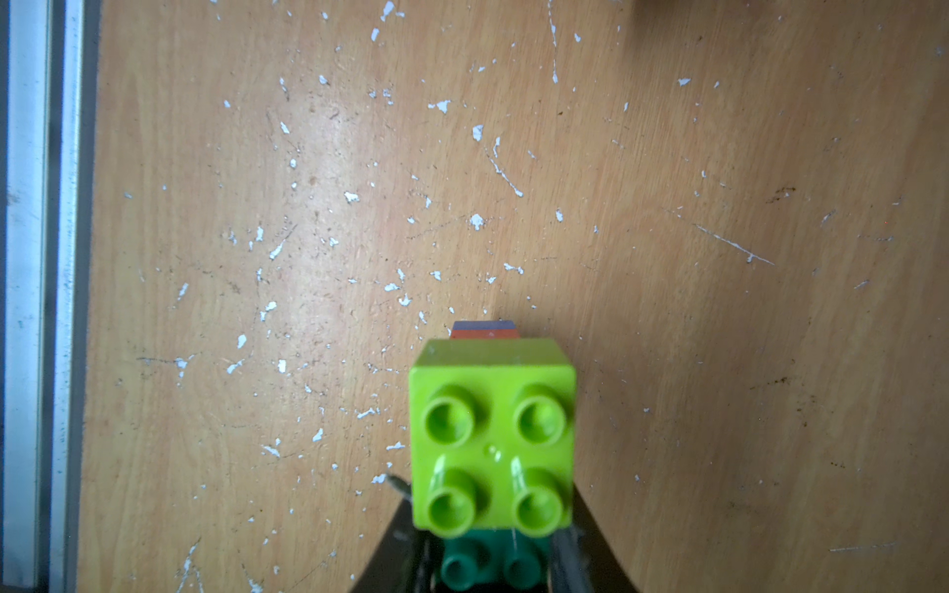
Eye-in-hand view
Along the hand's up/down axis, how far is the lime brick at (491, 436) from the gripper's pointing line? 3.8 cm up
